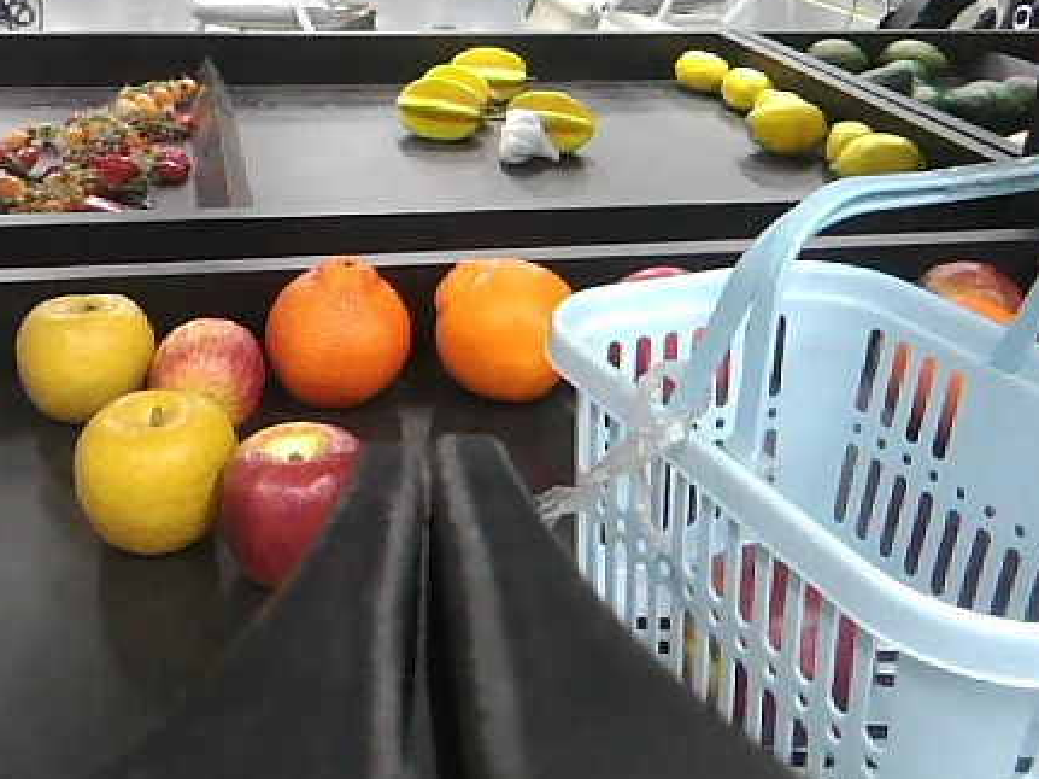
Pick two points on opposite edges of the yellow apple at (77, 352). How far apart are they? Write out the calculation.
Actual size ≈ 7.9 cm
Endpoints: (25, 386), (141, 312)
Apparent size = √((141 − 25)² + (386 − 312)²) = 138 px
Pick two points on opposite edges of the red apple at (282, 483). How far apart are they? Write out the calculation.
Actual size ≈ 7.8 cm
Endpoints: (241, 566), (313, 422)
Apparent size = √((313 − 241)² + (566 − 422)²) = 161 px
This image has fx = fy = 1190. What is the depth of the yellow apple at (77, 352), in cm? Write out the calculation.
Distance = focal length × actual size ÷ apparent size = 1190 × 7.9 ÷ 138 = 68.1 cm
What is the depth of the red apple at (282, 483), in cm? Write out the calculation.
Distance = focal length × actual size ÷ apparent size = 1190 × 7.8 ÷ 161 = 57.7 cm
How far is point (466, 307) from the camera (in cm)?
75.8
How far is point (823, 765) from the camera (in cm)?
42.2
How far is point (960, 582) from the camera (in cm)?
56.0
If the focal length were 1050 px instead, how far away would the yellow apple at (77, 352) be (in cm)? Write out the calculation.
Distance = focal length × actual size ÷ apparent size = 1050 × 7.9 ÷ 138 = 60.1 cm
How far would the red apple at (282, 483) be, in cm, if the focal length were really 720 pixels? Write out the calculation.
Distance = focal length × actual size ÷ apparent size = 720 × 7.8 ÷ 161 = 34.9 cm
